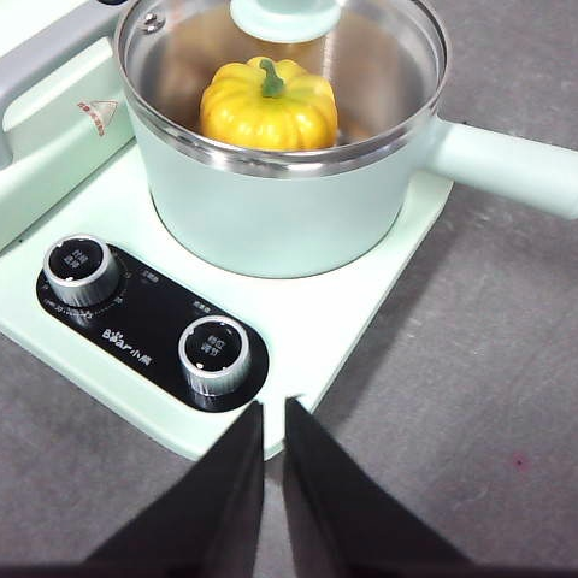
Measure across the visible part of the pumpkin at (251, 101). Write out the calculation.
Actual span ≈ 7.5 cm
Endpoints: (202, 97), (336, 110)
Span in pixels = sqrt((336 - 202)^2 + (110 - 97)^2) = 135 px
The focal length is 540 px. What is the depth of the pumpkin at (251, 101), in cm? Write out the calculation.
Depth = focal length * actual span / span in pixels = 540 * 7.5 / 135 = 30.0 cm
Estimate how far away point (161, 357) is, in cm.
26.6
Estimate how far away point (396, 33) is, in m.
0.279
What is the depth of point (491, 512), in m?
0.286
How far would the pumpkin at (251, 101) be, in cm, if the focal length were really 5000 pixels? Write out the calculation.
Depth = focal length * actual span / span in pixels = 5000 * 7.5 / 135 = 277.8 cm
